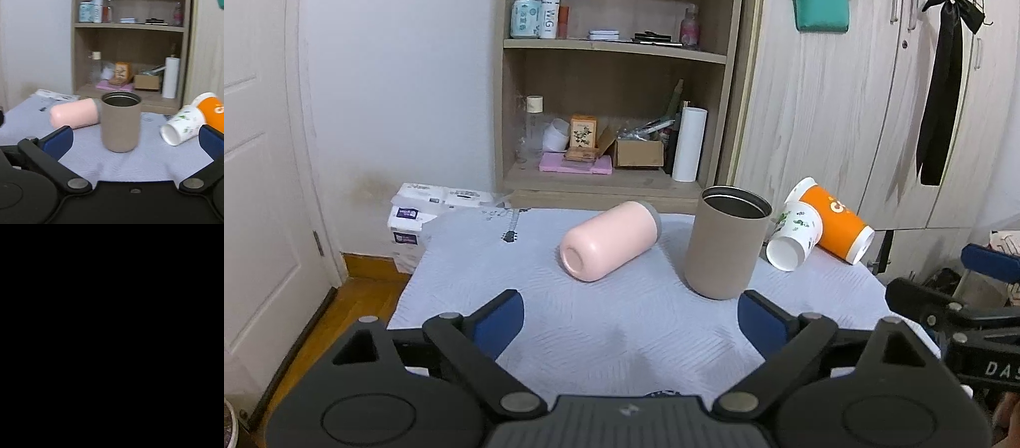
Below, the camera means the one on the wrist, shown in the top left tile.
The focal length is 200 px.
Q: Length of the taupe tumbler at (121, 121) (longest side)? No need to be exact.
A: The real-world length of the taupe tumbler at (121, 121) comes to approximately 12 centimetres.
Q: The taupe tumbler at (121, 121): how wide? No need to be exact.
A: To grasp the taupe tumbler at (121, 121), the gripper must open about 8 centimetres.
